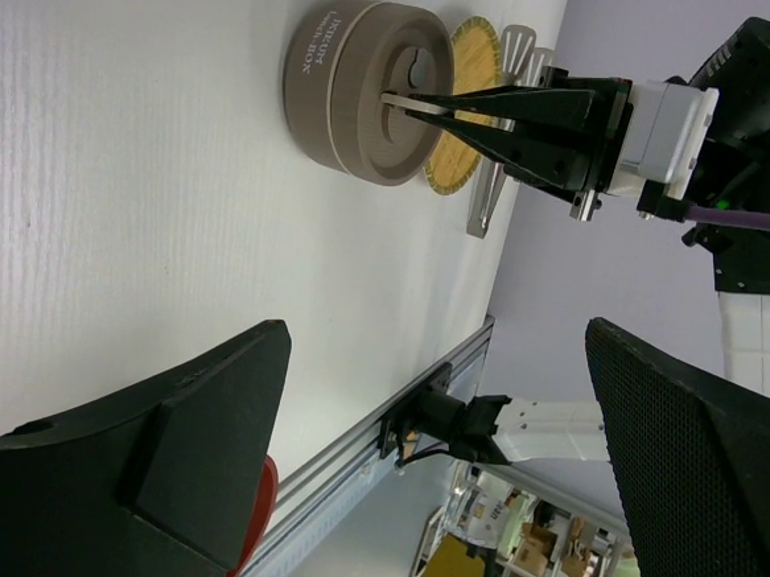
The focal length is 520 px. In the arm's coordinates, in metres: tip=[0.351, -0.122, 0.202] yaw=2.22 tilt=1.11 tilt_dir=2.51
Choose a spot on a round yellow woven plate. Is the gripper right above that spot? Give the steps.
Round yellow woven plate: pixel (453, 161)
Going straight down, the gripper lands at: (54, 198)
Error right in the picture ≈ 0.380 m
Error up in the picture ≈ -0.130 m (measured in the arm's xy plane; from this camera angle, the point appears above the landing spot)
Picture right, in the arm's axes = (cos(yaw), sin(yaw)) = (cos(2.22), sin(2.22)) = (-0.605, 0.797)
Picture up, in the arm's axes = (-sin(yaw), cos(yaw)) = (-0.797, -0.605)
Move = error right × picture right + error up × picture up = 0.380 × (-0.605, 0.797) + (-0.130) × (-0.797, -0.605) = (-0.126, 0.382) m
New position = tip + move = (0.351, -0.122) + (-0.126, 0.382) = (0.225, 0.260) m
Distance to move = √((-0.126)² + 0.382²) = 0.402 m
Lined up (within 0.02 m)? 0.402 ≥ 0.02, so no
